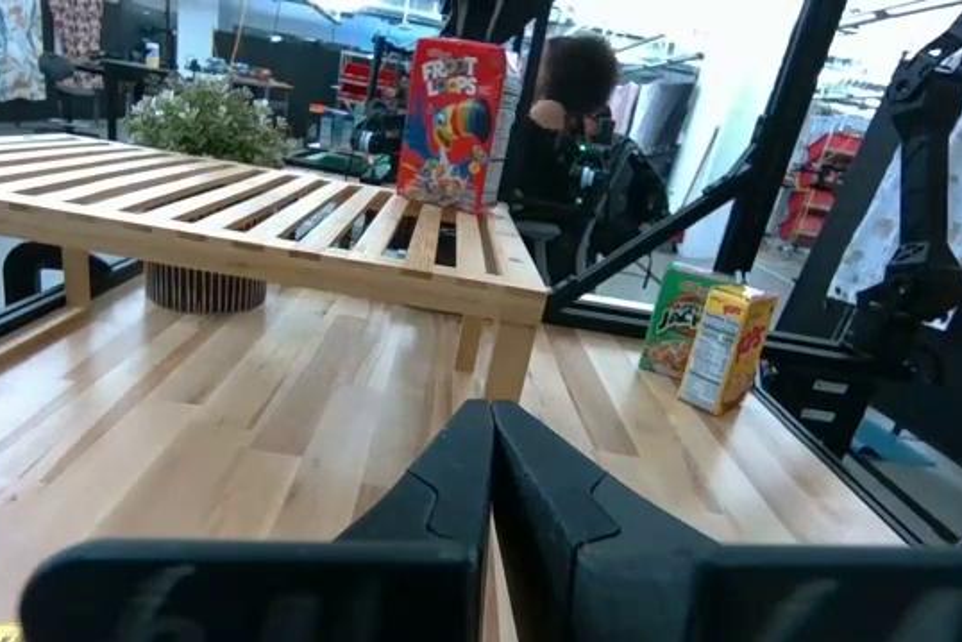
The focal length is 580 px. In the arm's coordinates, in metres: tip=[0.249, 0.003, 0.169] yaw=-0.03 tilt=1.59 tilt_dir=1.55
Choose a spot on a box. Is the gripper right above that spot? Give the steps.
Box: pixel (447, 122)
Where the gripper would land: below the image
Gap right in the image ≈ -0.017 m
Gap up in the image ≈ 0.351 m
Image right, in the arm's axes = (cos(yaw), sin(yaw)) = (cos(-0.03), sin(-0.03)) = (1.000, -0.030)
Image up, in the arm's axes = (-sin(yaw), cos(yaw)) = (0.030, 1.000)
Move = gap right × image right + gap up × image up = -0.017 × (1.000, -0.030) + 0.351 × (0.030, 1.000) = (-0.006, 0.352) m
Goal = tip + move = (0.249, 0.003) + (-0.006, 0.352) = (0.243, 0.355) m
Length of the move = √((-0.006)² + 0.352²) = 0.352 m
Lined up (within 0.02 m)? 0.352 ≥ 0.02, so no
